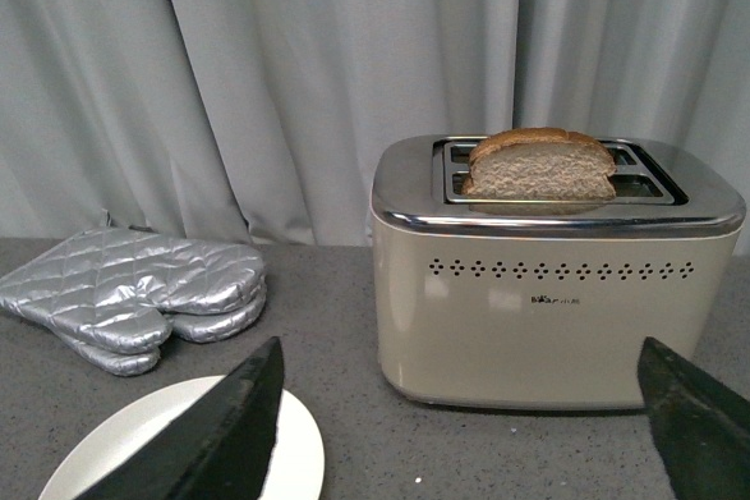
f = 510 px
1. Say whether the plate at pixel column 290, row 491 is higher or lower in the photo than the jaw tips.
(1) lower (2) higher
(1)
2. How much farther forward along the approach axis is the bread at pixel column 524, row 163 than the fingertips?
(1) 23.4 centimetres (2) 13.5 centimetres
(1)
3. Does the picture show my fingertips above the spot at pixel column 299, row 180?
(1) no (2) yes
(1)
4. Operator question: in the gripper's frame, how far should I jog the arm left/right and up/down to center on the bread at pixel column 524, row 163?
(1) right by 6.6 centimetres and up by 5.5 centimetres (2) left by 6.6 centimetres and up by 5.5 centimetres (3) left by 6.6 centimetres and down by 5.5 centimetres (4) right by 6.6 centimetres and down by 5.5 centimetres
(4)
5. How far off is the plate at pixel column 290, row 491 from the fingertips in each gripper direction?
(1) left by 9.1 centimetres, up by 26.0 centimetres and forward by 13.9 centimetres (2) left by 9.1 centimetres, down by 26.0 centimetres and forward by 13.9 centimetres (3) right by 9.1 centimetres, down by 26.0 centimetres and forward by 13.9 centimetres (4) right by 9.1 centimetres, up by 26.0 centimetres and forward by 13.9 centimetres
(2)
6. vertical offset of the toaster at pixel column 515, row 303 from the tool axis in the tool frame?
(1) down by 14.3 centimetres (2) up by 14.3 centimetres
(1)
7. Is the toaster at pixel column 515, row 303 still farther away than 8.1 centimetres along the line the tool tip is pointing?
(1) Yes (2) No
(1)
